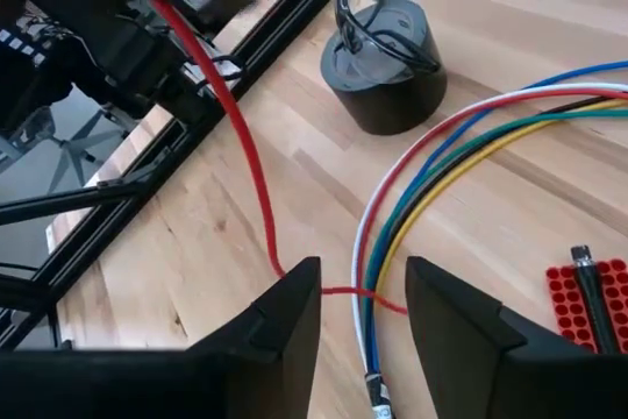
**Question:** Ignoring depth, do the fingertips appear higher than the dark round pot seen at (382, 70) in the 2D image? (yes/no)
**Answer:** no

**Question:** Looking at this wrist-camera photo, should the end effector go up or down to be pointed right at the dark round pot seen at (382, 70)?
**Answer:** up

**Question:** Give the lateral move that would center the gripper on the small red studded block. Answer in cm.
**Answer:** right by 16.7 cm

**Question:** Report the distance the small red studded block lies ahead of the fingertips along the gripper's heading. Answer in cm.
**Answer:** 9.8 cm

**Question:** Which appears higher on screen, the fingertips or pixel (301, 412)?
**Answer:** the fingertips

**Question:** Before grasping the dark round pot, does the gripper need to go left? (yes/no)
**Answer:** no

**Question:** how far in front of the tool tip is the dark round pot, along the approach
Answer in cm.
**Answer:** 24.4 cm

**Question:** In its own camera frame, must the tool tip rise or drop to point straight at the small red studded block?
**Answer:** down

